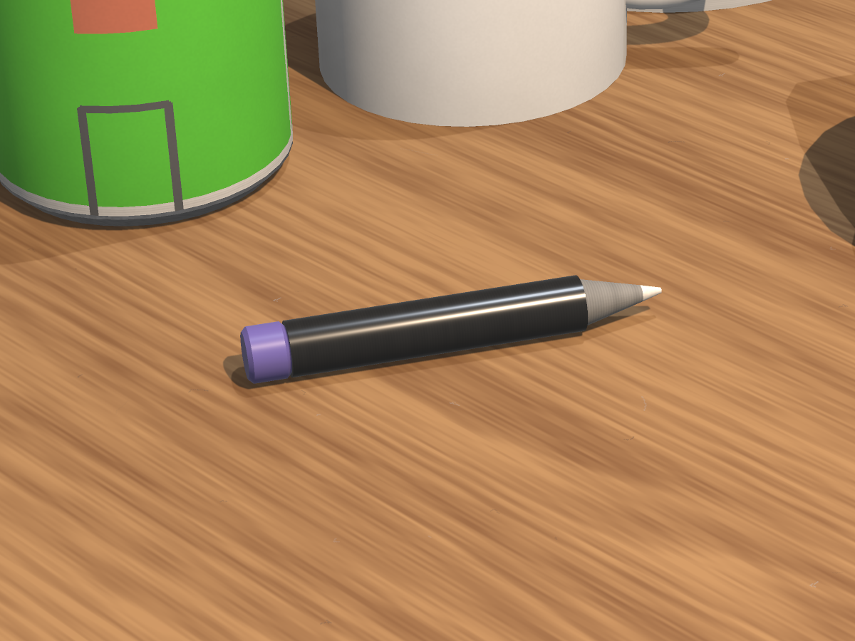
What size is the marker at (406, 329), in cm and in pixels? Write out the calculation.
True size ≈ 9.3 cm
Opposite edges: (242, 356), (660, 289)
Size in pixels = √((660 − 242)² + (356 − 289)²) = 423 px
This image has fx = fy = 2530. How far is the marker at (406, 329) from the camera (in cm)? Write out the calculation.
Distance from the camera = focal length × true size / size in pixels = 2530 × 9.3 / 423 = 55.6 cm
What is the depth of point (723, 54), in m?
0.67
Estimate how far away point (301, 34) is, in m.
0.69
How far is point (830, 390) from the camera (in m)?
0.53
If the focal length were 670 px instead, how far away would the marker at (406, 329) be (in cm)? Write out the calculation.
Distance from the camera = focal length × true size / size in pixels = 670 × 9.3 / 423 = 14.7 cm
